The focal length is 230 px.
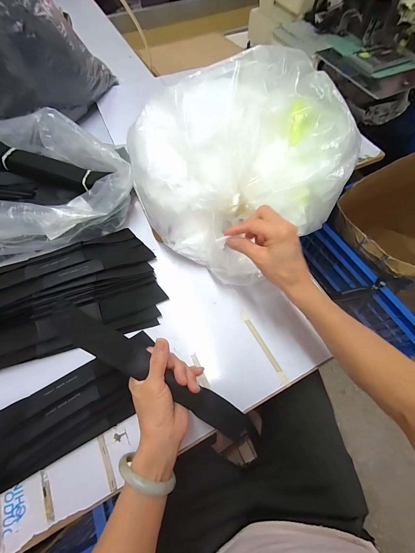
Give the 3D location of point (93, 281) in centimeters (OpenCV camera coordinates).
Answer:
(-21.4, 0.9, 43.7)

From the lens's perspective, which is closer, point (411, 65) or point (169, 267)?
point (169, 267)

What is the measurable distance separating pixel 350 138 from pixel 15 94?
702mm

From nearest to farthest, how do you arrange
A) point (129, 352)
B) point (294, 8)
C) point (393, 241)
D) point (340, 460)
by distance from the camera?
point (129, 352), point (340, 460), point (294, 8), point (393, 241)

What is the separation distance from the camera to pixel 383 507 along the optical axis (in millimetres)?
844

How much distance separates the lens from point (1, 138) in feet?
1.654

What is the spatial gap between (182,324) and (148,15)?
1.407 m

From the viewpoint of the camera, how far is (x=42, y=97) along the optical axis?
1.818ft

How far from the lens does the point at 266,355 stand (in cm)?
40.7

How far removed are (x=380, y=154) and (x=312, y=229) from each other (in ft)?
1.108

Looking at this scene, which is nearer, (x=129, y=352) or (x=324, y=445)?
(x=129, y=352)

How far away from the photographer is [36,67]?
0.523m

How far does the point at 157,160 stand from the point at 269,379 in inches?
16.09

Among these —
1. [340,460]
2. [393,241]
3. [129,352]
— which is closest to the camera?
[129,352]

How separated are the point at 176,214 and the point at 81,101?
505 millimetres

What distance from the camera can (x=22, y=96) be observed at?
531 mm

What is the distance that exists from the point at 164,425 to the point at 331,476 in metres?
0.345

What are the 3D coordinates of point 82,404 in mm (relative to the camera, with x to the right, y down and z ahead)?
(-190, 195, 356)

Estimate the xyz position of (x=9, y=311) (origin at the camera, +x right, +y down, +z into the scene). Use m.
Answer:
(-0.339, 0.059, 0.400)

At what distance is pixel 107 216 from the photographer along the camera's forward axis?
46.9 cm

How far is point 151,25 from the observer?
3.465ft

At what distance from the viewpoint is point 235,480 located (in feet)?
1.291
